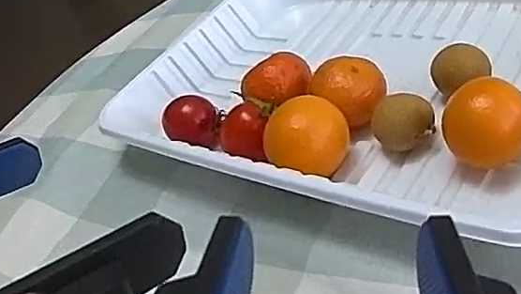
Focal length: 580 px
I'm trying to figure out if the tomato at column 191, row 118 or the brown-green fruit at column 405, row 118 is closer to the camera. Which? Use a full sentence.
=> When the tomato at column 191, row 118 and the brown-green fruit at column 405, row 118 are compared by distance to the camera, the closer is the brown-green fruit.
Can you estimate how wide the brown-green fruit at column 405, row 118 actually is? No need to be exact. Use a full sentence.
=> The width of the brown-green fruit at column 405, row 118 is 3 cm.
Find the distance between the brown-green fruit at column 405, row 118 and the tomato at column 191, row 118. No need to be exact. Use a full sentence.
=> The straight-line distance between the brown-green fruit at column 405, row 118 and the tomato at column 191, row 118 is 12 cm.
